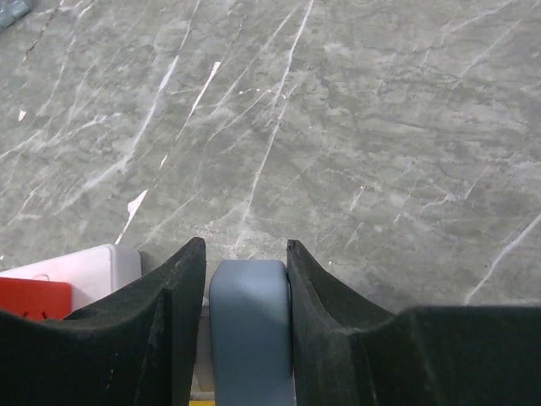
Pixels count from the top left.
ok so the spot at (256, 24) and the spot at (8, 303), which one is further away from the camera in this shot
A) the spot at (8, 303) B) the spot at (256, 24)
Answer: B) the spot at (256, 24)
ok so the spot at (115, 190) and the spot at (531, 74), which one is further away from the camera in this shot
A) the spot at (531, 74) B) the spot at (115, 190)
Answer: B) the spot at (115, 190)
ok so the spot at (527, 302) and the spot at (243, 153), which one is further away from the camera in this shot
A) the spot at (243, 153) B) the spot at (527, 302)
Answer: A) the spot at (243, 153)
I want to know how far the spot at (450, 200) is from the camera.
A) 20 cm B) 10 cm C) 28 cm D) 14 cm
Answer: A) 20 cm
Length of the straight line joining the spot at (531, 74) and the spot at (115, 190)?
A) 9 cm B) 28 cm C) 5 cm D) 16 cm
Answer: B) 28 cm
